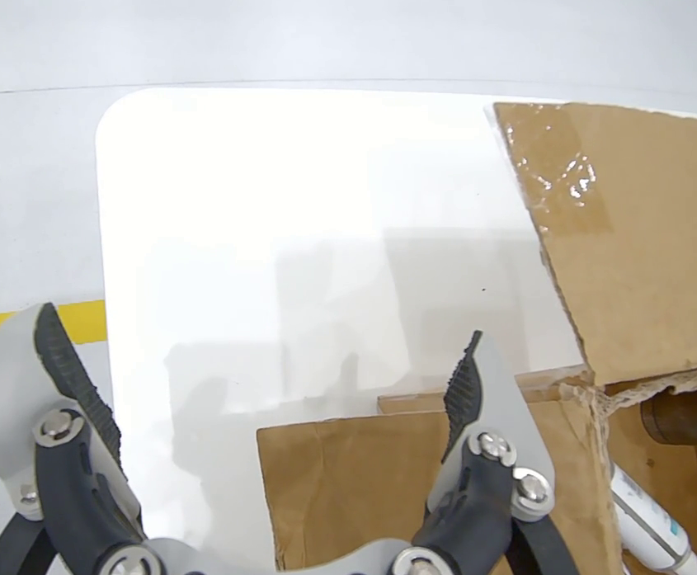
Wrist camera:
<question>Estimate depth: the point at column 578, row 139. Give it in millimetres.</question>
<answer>179</answer>
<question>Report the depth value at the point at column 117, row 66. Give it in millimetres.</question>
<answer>976</answer>
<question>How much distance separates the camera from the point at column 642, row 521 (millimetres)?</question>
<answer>277</answer>
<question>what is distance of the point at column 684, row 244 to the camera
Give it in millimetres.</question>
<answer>177</answer>
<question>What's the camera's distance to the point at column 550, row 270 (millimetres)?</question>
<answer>156</answer>
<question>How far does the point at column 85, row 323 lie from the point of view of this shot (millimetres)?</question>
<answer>781</answer>
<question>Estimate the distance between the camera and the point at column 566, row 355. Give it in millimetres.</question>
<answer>349</answer>
